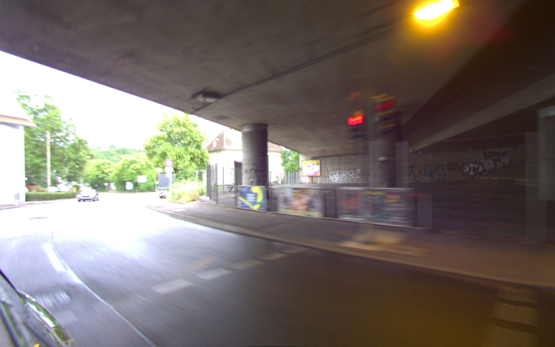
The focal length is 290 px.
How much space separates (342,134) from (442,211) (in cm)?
1233

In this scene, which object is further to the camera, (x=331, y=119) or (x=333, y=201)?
(x=331, y=119)

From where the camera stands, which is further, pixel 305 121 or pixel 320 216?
pixel 305 121

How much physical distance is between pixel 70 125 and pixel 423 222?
53606 mm

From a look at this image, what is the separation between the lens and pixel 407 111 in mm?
14622

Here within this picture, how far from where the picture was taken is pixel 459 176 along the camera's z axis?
3801cm

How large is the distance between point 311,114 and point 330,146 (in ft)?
58.1

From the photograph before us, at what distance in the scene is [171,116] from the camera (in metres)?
48.7

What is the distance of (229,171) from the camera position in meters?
27.0

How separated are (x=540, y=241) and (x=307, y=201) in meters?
5.37

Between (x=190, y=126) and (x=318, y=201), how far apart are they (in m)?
42.8

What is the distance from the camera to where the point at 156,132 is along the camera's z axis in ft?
162

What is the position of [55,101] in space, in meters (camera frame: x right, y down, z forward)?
(-36.84, -11.67, 48.71)

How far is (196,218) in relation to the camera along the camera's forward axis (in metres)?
10.8

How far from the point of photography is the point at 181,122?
4646 cm

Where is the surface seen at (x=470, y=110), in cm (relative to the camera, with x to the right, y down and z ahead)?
(1254, -380, 1834)

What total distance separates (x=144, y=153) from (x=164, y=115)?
808cm

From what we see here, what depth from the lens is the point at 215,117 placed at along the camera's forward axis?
47.0 ft

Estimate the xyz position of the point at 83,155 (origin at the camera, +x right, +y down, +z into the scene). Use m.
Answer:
(-31.64, -2.80, 48.10)

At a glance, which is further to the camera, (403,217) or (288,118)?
(288,118)

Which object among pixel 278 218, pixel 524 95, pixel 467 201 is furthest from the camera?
pixel 467 201

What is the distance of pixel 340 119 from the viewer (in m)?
16.2

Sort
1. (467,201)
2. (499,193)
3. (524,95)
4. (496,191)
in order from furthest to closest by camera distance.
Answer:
1. (496,191)
2. (499,193)
3. (467,201)
4. (524,95)
